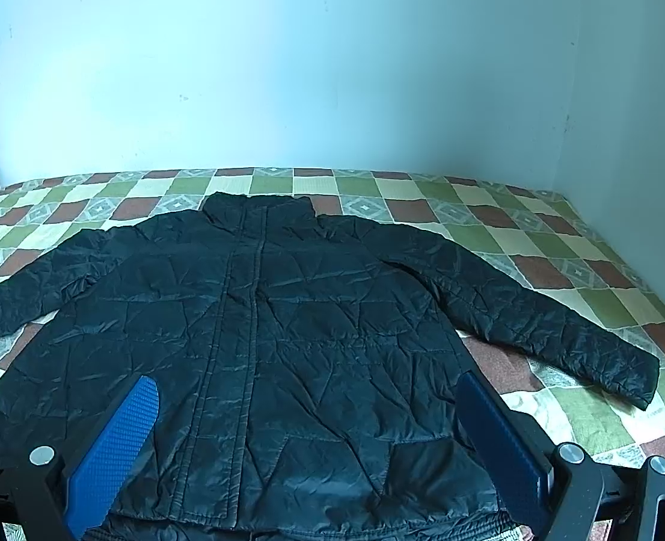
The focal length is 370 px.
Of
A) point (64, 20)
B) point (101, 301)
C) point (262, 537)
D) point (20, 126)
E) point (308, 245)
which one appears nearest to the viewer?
point (262, 537)

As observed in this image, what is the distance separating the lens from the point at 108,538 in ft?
0.613

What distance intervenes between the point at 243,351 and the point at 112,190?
2.194 ft

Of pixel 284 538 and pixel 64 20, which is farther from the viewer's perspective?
pixel 64 20

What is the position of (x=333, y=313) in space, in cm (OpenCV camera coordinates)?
(0.1, 5.2, 45.1)

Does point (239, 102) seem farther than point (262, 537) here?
Yes

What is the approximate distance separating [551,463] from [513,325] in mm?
427

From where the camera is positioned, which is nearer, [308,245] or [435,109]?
[308,245]

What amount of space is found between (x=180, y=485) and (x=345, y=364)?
21.0cm

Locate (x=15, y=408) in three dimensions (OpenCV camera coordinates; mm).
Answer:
(-320, 142, 252)

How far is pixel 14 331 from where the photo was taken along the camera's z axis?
1.215ft

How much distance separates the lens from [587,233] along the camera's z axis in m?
0.774

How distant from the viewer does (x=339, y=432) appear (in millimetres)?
306

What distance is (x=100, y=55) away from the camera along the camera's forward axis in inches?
29.32

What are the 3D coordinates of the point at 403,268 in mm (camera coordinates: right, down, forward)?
(102, -3, 522)

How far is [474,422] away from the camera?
0.325 feet

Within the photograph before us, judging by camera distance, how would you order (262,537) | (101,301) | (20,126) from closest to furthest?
(262,537) < (101,301) < (20,126)

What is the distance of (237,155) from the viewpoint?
934 millimetres

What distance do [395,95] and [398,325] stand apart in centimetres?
68.2

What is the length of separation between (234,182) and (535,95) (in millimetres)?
877

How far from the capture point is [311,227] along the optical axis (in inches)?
24.70

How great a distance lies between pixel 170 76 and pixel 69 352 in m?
0.780

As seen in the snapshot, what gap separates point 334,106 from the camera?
2.900 feet
